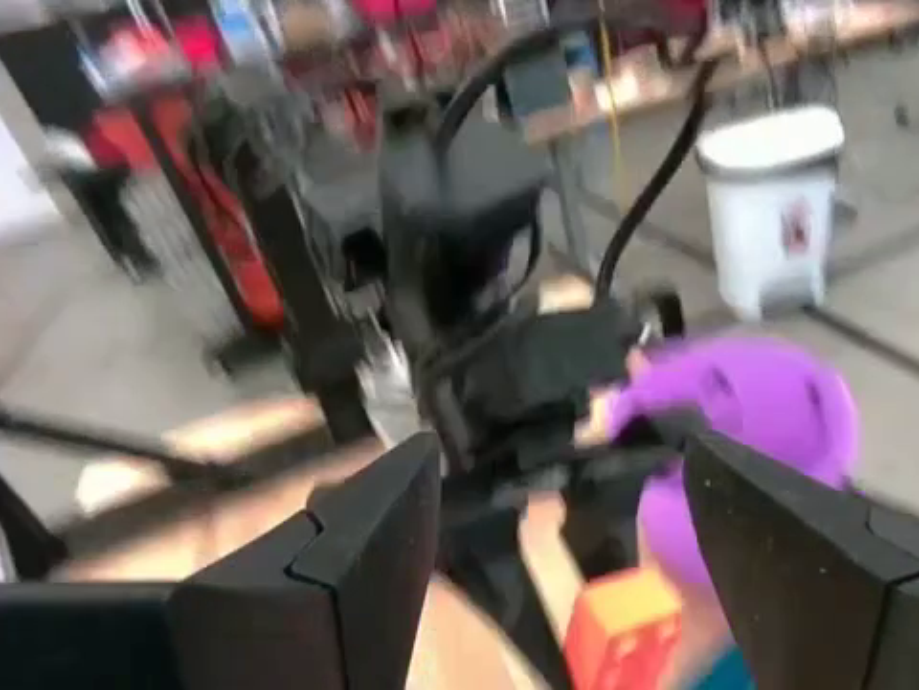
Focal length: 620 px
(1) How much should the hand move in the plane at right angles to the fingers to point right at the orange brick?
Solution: Right 0.029m / down 0.102m.
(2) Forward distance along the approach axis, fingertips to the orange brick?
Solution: 0.061m.
